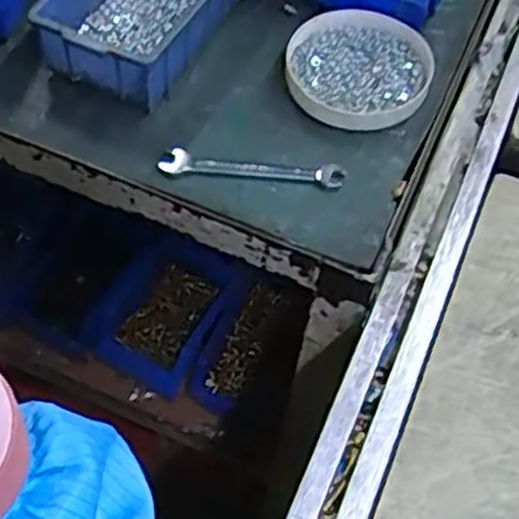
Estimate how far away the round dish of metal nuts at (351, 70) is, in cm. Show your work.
Opposite edges: (284, 68), (435, 68)
Physical size across the view ≈ 11.0 cm
Apparent size = 435 - 284 = 151 px
Focal length ≈ 780 px
Depth = focal length · physical size / apparent size = 780 · 11.0 / 151 = 56.8 cm
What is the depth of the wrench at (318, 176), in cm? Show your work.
Opposite edges: (158, 160), (346, 177)
Physical size across the view ≈ 12.7 cm
Apparent size = √((346 - 158)² + (177 - 160)²) = 189 px
Depth = focal length · physical size / apparent size = 780 · 12.7 / 189 = 52.4 cm
